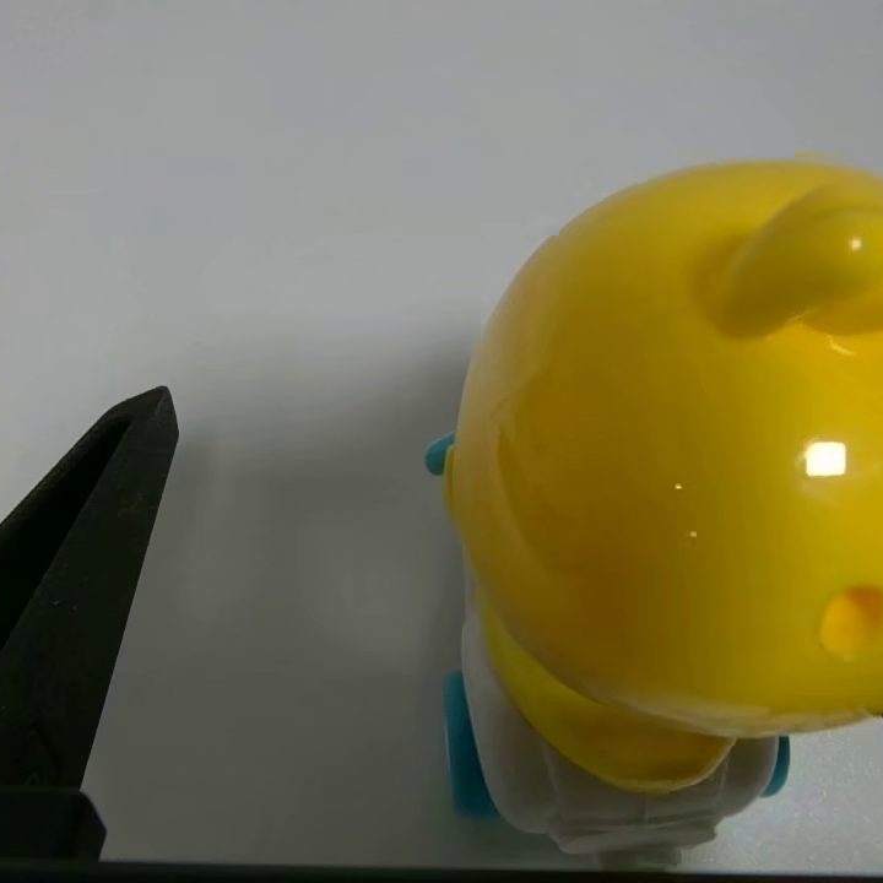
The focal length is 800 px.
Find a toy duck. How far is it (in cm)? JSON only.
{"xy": [758, 465], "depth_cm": 6.3}
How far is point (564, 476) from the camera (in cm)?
6.9
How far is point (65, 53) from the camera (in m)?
0.240
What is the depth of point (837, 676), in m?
0.066
